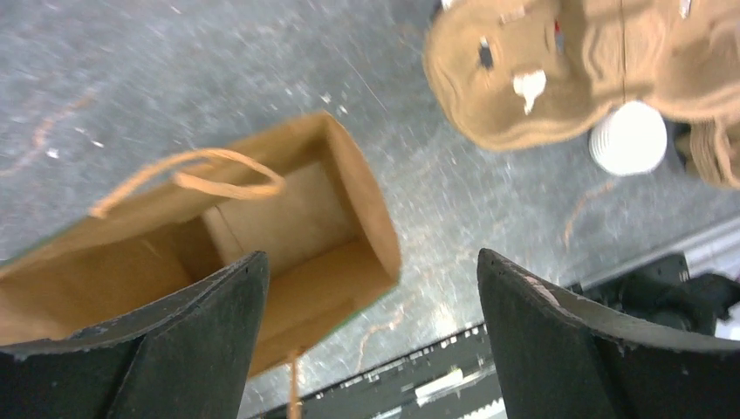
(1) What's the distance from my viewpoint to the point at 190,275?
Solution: 0.452 m or so.
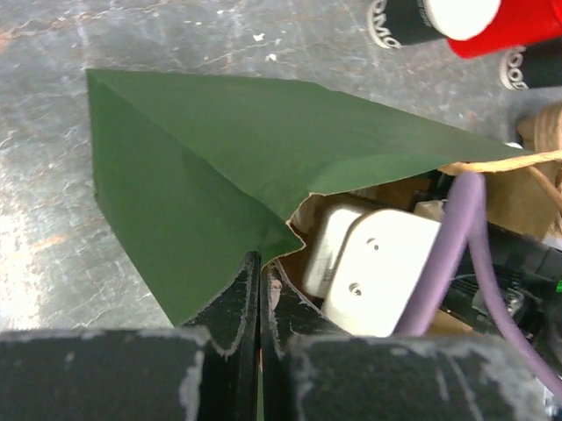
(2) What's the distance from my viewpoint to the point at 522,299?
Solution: 0.178 m or so.
